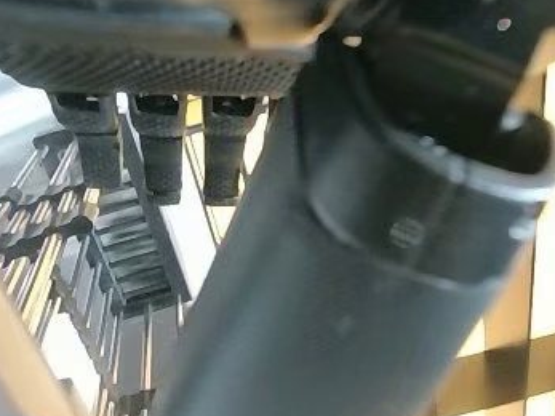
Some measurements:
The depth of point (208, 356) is 2.6 inches.
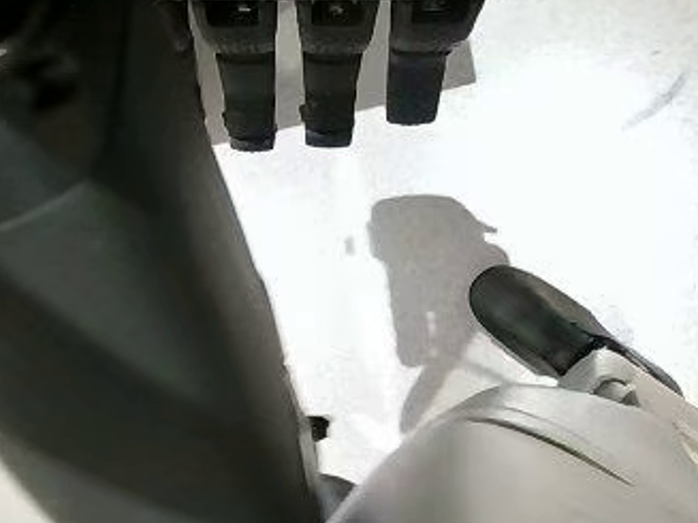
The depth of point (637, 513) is 5.0 inches.
